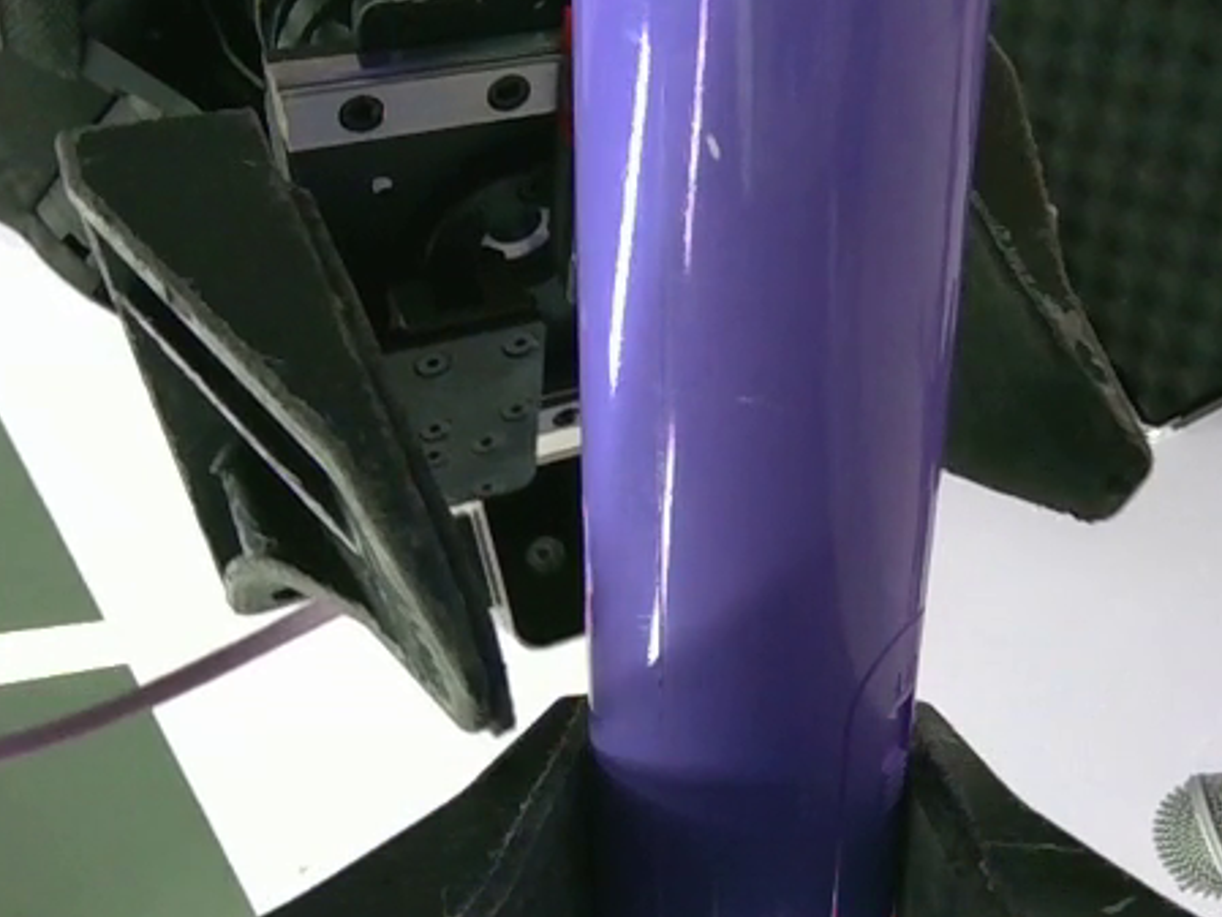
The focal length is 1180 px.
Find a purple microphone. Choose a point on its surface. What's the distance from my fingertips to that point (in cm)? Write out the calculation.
Where the fingertips would meet: at (743, 735), depth ≈ 14.9 cm
Purple microphone: at (777, 44), depth ≈ 8.0 cm
Forward = object depth − fingertip depth = 8.0 − 14.9 = -6.9 cm
Right of the fingertips ≈ 0.2 cm
Down from the fingertips ≈ -5.6 cm
Distance = √(forward² + right² + down²) = √((-6.9)² + 0.2² + (-5.6)²) = 8.9 cm
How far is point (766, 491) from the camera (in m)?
0.10
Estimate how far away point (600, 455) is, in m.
0.10
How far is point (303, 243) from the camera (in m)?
0.12
